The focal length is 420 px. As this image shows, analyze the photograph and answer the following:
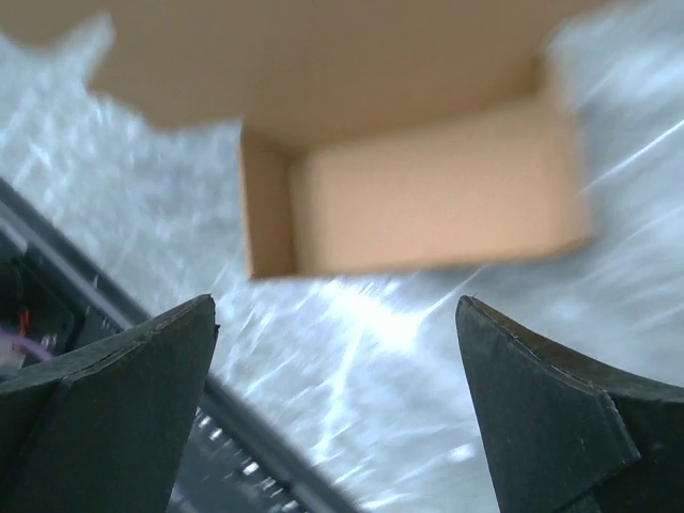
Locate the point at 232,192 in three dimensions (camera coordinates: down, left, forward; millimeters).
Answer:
(-47, 91, 325)

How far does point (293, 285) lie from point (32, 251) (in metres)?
0.31

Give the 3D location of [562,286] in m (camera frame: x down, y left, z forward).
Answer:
(0.018, -0.117, 0.231)

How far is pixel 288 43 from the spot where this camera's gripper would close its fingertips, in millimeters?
120

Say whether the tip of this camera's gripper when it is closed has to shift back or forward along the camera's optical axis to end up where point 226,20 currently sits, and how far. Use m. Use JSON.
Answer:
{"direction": "forward", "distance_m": 0.022}

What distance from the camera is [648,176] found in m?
0.22

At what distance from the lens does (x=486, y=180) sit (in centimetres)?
24.9

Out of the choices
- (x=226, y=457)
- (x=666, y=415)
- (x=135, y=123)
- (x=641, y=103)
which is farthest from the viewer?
(x=135, y=123)

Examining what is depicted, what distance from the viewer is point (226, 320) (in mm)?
322

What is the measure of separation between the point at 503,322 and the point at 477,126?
0.17 meters

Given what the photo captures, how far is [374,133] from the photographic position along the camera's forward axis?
0.891 ft

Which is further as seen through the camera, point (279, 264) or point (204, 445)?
point (204, 445)

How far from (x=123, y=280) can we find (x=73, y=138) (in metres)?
0.16

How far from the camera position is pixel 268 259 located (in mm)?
264

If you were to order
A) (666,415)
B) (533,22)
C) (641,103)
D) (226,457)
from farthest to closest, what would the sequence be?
1. (226,457)
2. (641,103)
3. (533,22)
4. (666,415)

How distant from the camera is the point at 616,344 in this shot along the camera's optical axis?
0.718 feet

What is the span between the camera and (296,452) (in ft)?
0.96

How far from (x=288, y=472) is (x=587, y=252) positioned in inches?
9.48

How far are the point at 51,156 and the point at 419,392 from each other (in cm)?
42.4

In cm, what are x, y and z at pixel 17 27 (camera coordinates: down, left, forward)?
(-9.3, 13.6, 17.1)

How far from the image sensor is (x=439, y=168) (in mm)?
261

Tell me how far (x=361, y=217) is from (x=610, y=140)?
0.15m

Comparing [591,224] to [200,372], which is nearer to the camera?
[200,372]

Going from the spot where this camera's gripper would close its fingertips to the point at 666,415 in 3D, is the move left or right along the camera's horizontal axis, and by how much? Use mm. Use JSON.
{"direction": "right", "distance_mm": 44}

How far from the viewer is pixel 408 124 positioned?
262 mm

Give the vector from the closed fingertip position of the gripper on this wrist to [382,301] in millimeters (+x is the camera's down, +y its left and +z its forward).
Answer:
(12, -26, 123)

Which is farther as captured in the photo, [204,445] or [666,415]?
[204,445]
